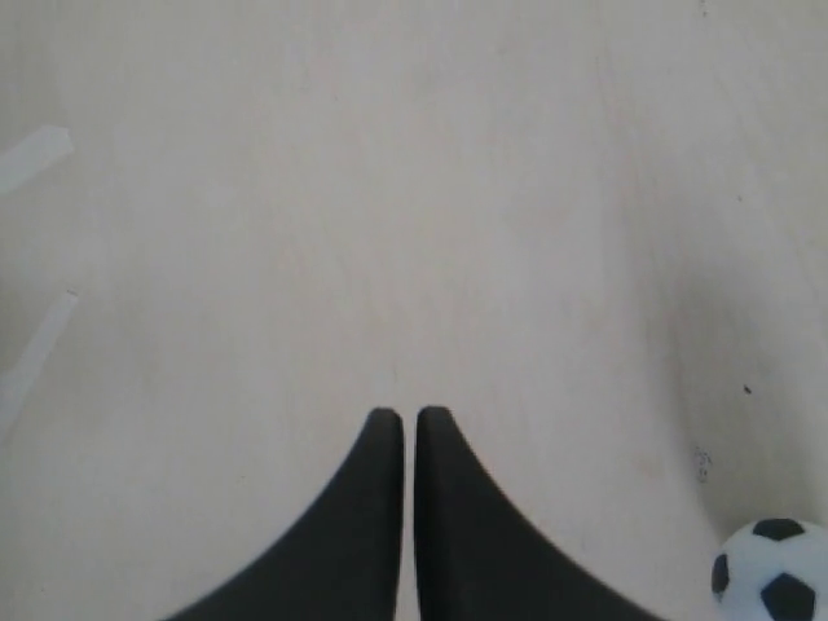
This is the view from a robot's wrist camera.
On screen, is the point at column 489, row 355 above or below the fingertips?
In the image, the point at column 489, row 355 is above the fingertips.
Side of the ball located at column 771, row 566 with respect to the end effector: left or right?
Right, as far as I can tell.
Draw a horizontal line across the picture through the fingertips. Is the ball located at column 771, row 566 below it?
Yes.
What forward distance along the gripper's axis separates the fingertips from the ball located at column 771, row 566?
Looks like 0.8 centimeters.
